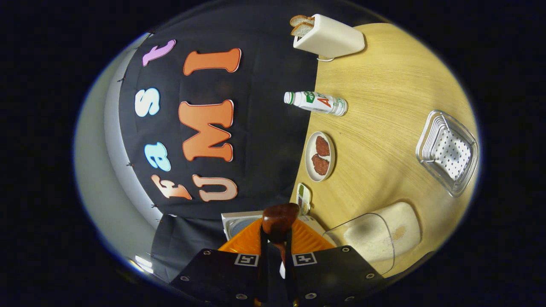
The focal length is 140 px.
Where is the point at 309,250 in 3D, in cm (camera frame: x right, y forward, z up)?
(2.5, 7.3, -7.8)

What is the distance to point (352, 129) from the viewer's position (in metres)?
0.34

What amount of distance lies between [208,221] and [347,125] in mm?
1491

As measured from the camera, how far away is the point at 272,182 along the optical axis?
36.15 inches

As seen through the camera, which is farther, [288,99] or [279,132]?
[279,132]

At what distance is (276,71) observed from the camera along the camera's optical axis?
1.659 feet

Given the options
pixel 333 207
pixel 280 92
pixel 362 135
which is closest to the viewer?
pixel 362 135

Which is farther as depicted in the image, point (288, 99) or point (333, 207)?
point (333, 207)

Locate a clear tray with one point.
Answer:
[448,152]

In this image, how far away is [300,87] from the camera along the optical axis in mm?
562

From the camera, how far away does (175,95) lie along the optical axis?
486mm

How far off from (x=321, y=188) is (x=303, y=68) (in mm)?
623

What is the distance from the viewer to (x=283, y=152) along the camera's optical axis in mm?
784

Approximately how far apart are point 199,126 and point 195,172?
35.7 centimetres

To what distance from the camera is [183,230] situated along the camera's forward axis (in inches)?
37.92

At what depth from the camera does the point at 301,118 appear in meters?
0.67

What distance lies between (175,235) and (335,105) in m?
1.71

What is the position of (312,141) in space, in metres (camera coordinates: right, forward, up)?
(0.164, 0.559, 0.071)

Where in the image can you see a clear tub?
[372, 243]
